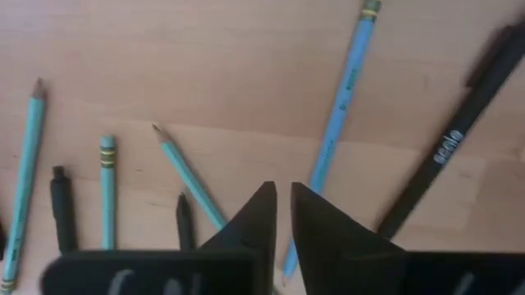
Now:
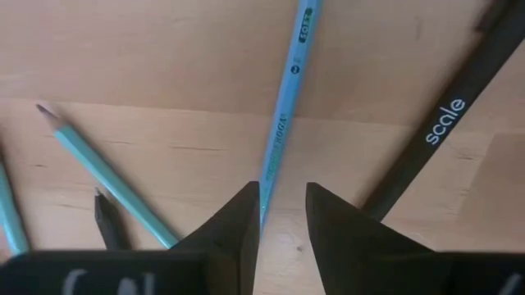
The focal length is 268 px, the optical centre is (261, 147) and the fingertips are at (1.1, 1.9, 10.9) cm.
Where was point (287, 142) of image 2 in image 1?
[332, 159]
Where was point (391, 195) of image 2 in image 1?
[409, 202]
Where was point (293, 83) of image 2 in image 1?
[340, 116]
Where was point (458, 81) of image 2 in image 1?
[455, 119]
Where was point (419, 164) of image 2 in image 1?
[430, 178]
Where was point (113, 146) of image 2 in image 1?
[199, 157]
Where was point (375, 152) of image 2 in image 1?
[397, 169]
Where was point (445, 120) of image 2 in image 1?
[447, 145]
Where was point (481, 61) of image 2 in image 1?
[470, 106]
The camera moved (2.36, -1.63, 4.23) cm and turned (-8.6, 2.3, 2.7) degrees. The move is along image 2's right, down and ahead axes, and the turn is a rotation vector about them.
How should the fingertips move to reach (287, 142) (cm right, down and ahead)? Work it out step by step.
Same point in image 1: (332, 159)
Lens distortion: small
With the camera's turn undone = (332, 159) rotated by (8.6, -2.3, -2.7) degrees = (320, 116)
Disparity in x = 320 - 287 = 33 px
Pixels from centre = 320 - 261 = 59 px
Depth = (focal length * move right - pixels from centre * move ahead) / disparity = (268 * 2.36 - 59 * 4.23) / 33 = (632.48 - 249.57) / 33 = 382.91 / 33 = 11.6 cm
Right of the camera = (x - centre x) * depth / focal length = (287 - 261) * 11.6 / 268 = 1.1 cm
Down from the camera = (y - centre y) * depth / focal length = (142 - 147) * 11.6 / 268 = -0.2 cm
From the fingertips = (right, down, depth) - fingertips = (1.1, -0.2, 11.6) - (1.1, 1.9, 10.9) = (0.0, -2.1, 0.7) cm
Would the fingertips close on that exact spot? maybe
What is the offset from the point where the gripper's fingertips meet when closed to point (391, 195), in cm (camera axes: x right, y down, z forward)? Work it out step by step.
Same point in image 1: (409, 202)
Lens distortion: small
With the camera's turn undone = (409, 202) rotated by (8.6, -2.3, -2.7) degrees = (394, 154)
Disparity in y = 154 - 195 = -41 px
Pixels from centre = 154 - 147 = 7 px
Depth = (focal length * move down - pixels from centre * move ahead) / disparity = (268 * (-1.63) - 7 * 4.23) / (-41) = (-436.84 - 29.61) / (-41) = -466.45 / (-41) = 11.4 cm
Right of the camera = (x - centre x) * depth / focal length = (391 - 261) * 11.4 / 268 = 5.5 cm
Down from the camera = (y - centre y) * depth / focal length = (195 - 147) * 11.4 / 268 = 2.0 cm
From the fingertips = (right, down, depth) - fingertips = (5.5, 2.0, 11.4) - (1.1, 1.9, 10.9) = (4.4, 0.1, 0.5) cm
Would the fingertips close on that exact spot? maybe
